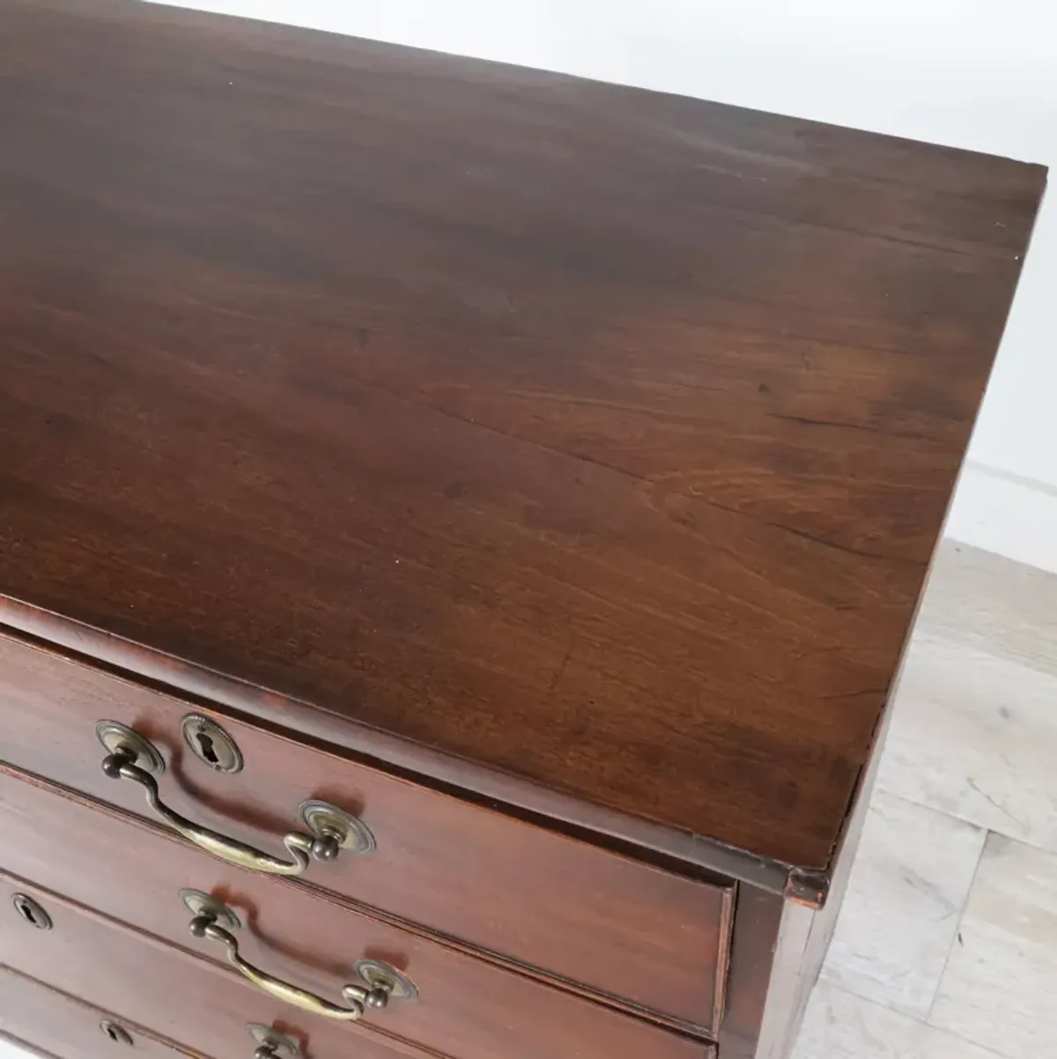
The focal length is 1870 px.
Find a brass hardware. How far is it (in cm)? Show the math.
Position in the image: (223, 846)
Endpoints: (104, 759), (369, 850)
Apparent size = √((369 − 104)² + (850 − 759)²) = 280 px
True size ≈ 12.0 cm
Distance from the camera = focal length × true size / apparent size = 1870 × 12.0 / 280 = 80.1 cm
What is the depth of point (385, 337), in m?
0.85
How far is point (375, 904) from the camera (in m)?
0.82
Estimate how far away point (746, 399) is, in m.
0.82
